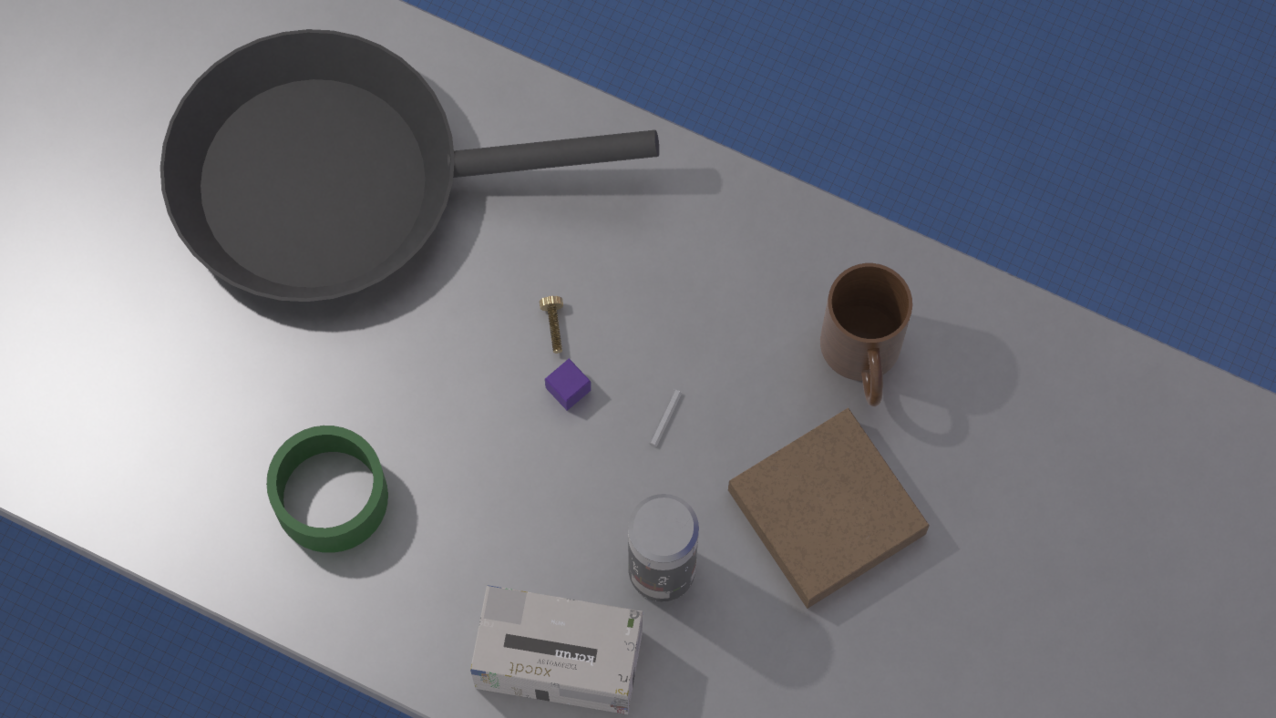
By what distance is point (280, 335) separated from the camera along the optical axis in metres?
2.240

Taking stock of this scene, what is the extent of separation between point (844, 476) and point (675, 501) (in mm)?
177

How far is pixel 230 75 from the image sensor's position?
2.279m

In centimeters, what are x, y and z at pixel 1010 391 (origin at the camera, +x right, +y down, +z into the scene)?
(30.2, 2.6, 222.6)

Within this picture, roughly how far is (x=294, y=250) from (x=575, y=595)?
0.372m

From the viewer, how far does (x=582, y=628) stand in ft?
6.858

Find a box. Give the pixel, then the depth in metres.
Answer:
(828, 507), 2.164 metres

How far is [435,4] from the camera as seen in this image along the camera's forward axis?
3257mm

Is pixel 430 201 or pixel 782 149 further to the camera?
pixel 782 149

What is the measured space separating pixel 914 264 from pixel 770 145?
0.959 m

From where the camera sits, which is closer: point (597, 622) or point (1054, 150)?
point (597, 622)

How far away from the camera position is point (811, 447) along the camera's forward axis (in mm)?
2179

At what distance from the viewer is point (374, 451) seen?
2.159 metres

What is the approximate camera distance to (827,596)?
2.170 meters

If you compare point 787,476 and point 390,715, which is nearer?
point 787,476

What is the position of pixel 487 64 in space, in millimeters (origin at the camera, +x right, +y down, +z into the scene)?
(-127, -249, 2317)

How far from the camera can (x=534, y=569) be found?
2.178 metres

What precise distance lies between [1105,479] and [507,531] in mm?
480
